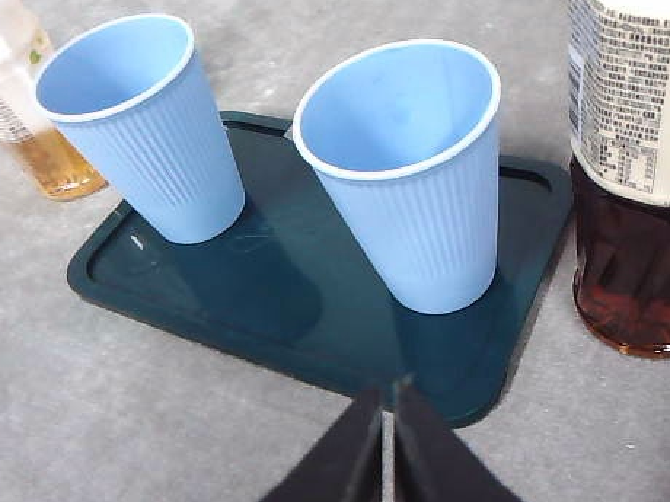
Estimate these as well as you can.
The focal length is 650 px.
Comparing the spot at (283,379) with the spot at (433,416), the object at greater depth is the spot at (283,379).
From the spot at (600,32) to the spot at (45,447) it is 310 mm.
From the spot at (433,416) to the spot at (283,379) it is 222 mm.
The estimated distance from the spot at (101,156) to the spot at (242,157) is 113 mm.
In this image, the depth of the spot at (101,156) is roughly 333 mm.
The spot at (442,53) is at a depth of 271 mm.
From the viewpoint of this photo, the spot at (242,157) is 431 mm away.
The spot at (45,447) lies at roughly 336 mm from the camera.
